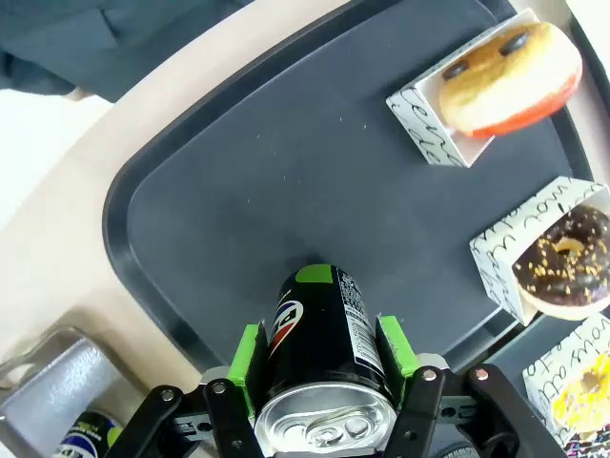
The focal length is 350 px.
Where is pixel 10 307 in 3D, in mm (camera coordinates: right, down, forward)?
(-265, 67, 225)

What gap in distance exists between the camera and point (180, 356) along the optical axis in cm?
24.1

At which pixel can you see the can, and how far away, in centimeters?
[322, 343], 11.9 centimeters

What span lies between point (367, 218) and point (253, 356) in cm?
13.0

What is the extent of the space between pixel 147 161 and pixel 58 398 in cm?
24.9

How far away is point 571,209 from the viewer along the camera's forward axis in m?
0.191

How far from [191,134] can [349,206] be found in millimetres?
110

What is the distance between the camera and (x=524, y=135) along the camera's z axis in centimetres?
21.2

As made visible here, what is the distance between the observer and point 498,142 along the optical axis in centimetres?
21.3

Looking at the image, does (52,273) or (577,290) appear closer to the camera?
(577,290)

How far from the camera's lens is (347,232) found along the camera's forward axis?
0.223 m

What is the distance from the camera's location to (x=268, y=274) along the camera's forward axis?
0.226m

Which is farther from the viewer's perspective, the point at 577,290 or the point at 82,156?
the point at 82,156

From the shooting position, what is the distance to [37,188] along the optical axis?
0.673ft

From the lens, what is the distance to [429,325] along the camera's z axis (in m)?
0.243

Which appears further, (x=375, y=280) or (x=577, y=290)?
(x=375, y=280)

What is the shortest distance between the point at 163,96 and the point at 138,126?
0.083 ft

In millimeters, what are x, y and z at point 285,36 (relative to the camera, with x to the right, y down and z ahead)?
(-12, -123, 192)
